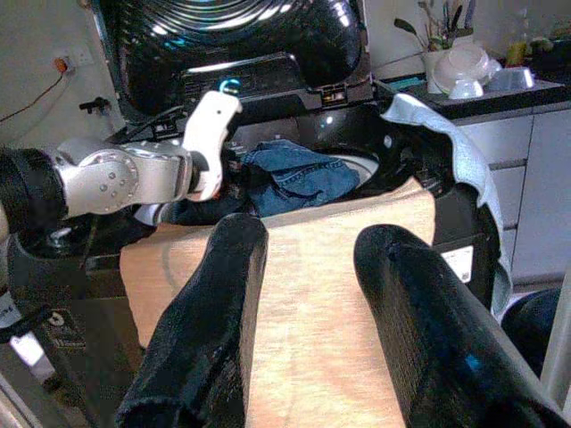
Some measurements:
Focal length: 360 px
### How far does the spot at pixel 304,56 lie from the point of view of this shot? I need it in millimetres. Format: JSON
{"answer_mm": 637}

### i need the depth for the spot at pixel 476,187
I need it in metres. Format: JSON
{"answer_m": 0.350}

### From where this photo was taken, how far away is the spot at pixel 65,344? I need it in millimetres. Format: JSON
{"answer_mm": 436}

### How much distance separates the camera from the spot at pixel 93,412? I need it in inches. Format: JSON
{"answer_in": 19.3}

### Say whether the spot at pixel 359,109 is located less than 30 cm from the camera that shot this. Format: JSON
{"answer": false}

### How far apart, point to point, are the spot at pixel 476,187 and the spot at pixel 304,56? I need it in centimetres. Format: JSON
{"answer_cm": 41.1}

